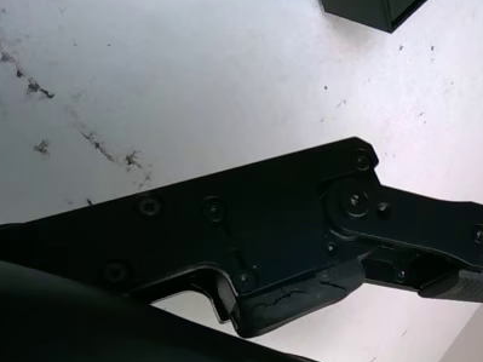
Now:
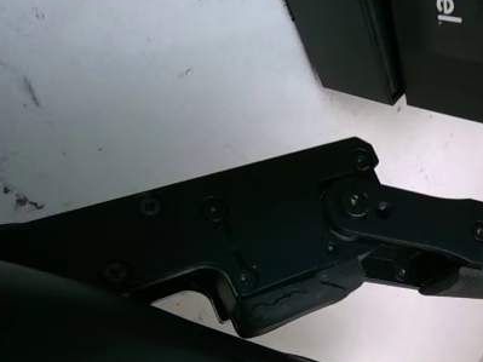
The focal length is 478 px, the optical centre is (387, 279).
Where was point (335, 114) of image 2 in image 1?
[338, 43]
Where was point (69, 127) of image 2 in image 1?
[79, 16]
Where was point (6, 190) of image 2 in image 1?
[18, 70]
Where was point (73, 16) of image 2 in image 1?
out of view
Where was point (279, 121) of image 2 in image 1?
[281, 41]
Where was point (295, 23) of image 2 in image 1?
out of view
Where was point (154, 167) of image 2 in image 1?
[159, 70]
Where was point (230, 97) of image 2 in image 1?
[235, 9]
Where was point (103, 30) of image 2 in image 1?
out of view
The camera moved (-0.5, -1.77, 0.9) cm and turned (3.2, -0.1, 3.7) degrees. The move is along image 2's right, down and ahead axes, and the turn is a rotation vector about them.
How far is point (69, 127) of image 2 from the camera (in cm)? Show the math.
In image 1: (79, 16)
Lens distortion: small
Corrected for the turn = (79, 16) rotated by (-3.2, 0.1, -3.7) degrees = (74, 70)
Shift in y = 70 − 127 = -57 px
Pixels from centre = 70 − 279 = -209 px
Depth = (focal length × move down − pixels from centre × move ahead) ÷ shift = (478 × (-1.77) − (-209) × 0.9) ÷ (-57) = (-846.06 − (-188.1)) ÷ (-57) = -657.96 ÷ (-57) = 11.5 cm
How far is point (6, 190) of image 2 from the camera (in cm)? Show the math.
In image 1: (18, 70)
Lens distortion: too large to triangulate
Depth ≈ 10.7 cm
